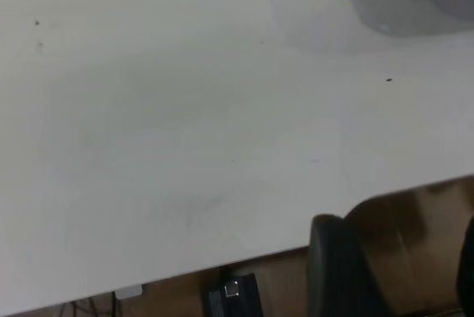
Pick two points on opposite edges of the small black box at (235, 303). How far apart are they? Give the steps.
Real size ≈ 12.0 cm
Edge pixels: (202, 303), (260, 303)
Size in the image = 260 - 202 = 58 px
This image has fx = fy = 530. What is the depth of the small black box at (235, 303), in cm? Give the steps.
Distance from the camera = focal length × real size / size in the image = 530 × 12.0 / 58 = 109.7 cm
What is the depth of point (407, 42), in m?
0.444
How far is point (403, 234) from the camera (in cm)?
115.6
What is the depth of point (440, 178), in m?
0.417
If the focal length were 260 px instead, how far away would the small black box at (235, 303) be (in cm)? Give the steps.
Distance from the camera = focal length × real size / size in the image = 260 × 12.0 / 58 = 53.8 cm
